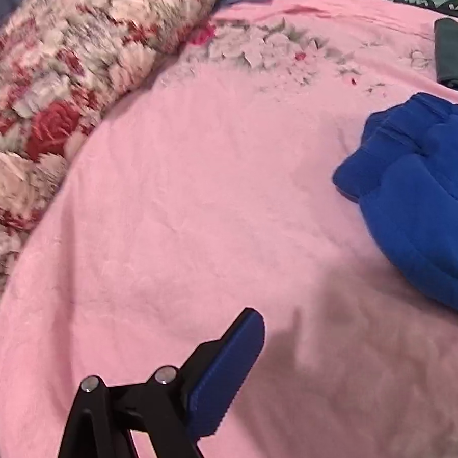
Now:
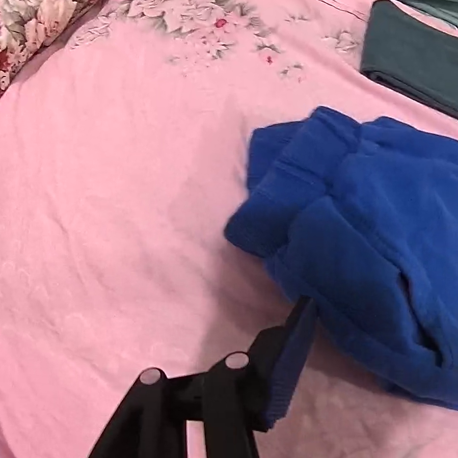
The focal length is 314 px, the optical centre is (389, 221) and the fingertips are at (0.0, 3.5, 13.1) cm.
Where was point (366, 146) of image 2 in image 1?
[455, 119]
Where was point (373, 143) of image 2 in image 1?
out of view
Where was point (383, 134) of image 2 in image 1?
out of view
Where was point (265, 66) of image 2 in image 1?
[351, 87]
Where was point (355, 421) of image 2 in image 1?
out of view
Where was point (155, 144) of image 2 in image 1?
[259, 157]
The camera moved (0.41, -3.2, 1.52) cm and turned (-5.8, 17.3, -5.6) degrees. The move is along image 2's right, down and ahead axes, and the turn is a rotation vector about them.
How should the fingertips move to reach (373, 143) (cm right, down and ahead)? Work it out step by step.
Same point in image 1: out of view, so can't triangulate
Estimated depth ~ 17.4 cm
Right of the camera = (x - centre x) * depth / focal length = (373 - 389) * 17.4 / 314 = -0.9 cm
Down from the camera = (y - centre y) * depth / focal length = (143 - 221) * 17.4 / 314 = -4.3 cm
From the fingertips = (right, down, depth) - fingertips = (-0.9, -4.3, 17.4) - (0.0, 3.5, 13.1) = (-0.9, -7.8, 4.3) cm
If I closed now, would that point be between the fingertips? no
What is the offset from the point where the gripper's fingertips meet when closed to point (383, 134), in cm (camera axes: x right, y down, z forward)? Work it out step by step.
Same point in image 1: out of view, so can't triangulate
Estimated depth ~ 17.9 cm
Right of the camera = (x - centre x) * depth / focal length = (383 - 389) * 17.9 / 314 = -0.3 cm
Down from the camera = (y - centre y) * depth / focal length = (134 - 221) * 17.9 / 314 = -5.0 cm
From the fingertips = (right, down, depth) - fingertips = (-0.3, -5.0, 17.9) - (0.0, 3.5, 13.1) = (-0.3, -8.5, 4.8) cm
If I closed now, would that point be between the fingertips? no
